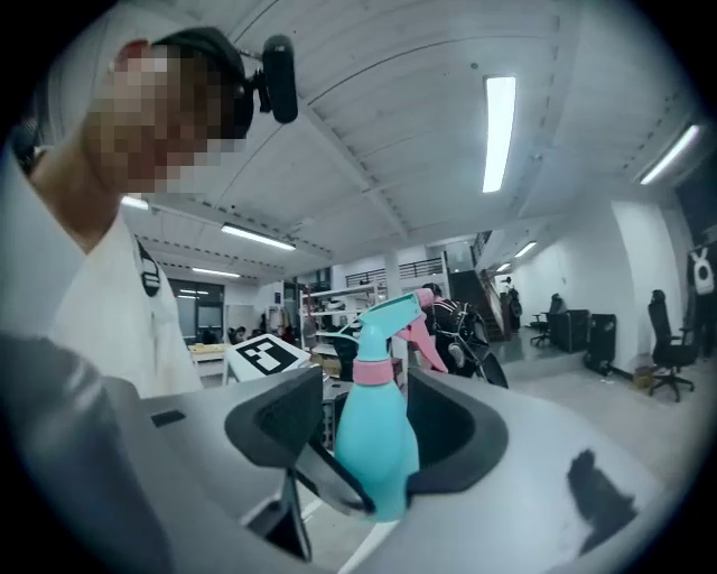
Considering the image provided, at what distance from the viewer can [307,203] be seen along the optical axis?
2277 mm

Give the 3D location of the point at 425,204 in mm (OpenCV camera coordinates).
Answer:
(1006, -1372, 2501)

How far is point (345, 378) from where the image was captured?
8.102 feet

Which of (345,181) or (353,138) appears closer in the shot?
(353,138)

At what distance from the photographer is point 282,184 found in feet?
5.963

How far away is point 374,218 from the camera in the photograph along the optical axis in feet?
9.382

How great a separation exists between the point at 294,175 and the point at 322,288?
436.7cm

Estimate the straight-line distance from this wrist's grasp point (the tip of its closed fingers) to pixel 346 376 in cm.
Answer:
269.7

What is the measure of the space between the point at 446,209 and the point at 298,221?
8.450 feet

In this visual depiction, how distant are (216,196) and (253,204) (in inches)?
21.29

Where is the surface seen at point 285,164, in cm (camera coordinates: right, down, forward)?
(-86.0, -137.4, 152.1)

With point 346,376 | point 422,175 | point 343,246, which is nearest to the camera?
point 422,175

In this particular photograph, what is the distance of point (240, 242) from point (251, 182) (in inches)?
73.53

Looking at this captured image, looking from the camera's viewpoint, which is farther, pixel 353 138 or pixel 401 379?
pixel 401 379

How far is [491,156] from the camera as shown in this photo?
39.31 inches

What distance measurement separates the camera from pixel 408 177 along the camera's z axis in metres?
1.732

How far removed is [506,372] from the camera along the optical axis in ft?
7.398

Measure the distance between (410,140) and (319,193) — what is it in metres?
1.318

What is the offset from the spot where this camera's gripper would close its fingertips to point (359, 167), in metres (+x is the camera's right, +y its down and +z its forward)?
(-0.039, -1.387, 1.523)

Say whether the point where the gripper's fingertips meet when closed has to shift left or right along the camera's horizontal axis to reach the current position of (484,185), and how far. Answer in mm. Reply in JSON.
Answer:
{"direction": "right", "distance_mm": 1265}

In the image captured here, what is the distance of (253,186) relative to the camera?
1.741 meters

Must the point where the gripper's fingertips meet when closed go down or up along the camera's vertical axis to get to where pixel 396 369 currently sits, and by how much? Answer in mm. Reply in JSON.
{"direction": "down", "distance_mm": 1370}

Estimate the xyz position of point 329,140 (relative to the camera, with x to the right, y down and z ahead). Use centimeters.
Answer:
(-29.2, -130.0, 119.1)

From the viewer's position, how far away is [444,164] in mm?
1638

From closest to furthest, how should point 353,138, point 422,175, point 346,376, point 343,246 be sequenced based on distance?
point 353,138
point 422,175
point 346,376
point 343,246

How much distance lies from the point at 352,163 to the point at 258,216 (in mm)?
1832
